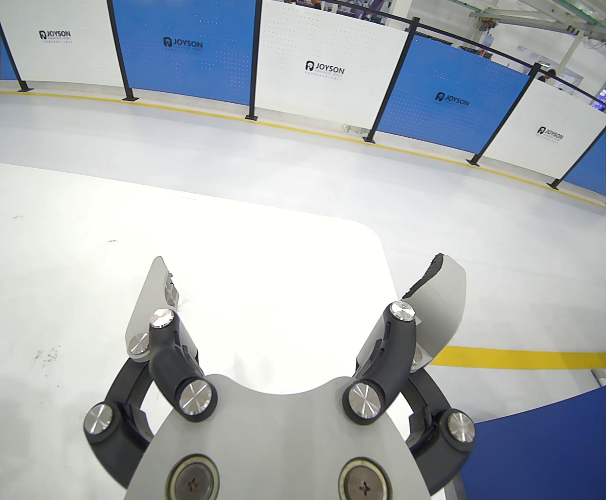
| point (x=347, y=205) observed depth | 1.60 m |
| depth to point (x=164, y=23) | 1.87 m |
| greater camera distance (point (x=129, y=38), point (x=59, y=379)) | point (x=129, y=38) |
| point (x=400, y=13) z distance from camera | 1.83 m |
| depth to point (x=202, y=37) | 1.94 m |
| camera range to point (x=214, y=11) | 1.80 m |
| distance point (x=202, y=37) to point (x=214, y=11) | 0.24 m |
